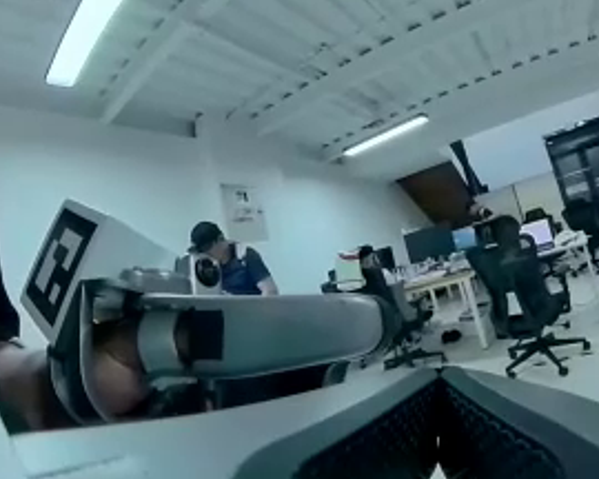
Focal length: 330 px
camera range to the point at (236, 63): 9.1 feet.
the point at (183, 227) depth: 10.6 feet.
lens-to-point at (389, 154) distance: 15.8 feet.
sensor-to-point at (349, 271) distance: 9.4 feet.
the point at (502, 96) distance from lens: 11.8 feet.
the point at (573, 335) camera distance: 6.7 feet.
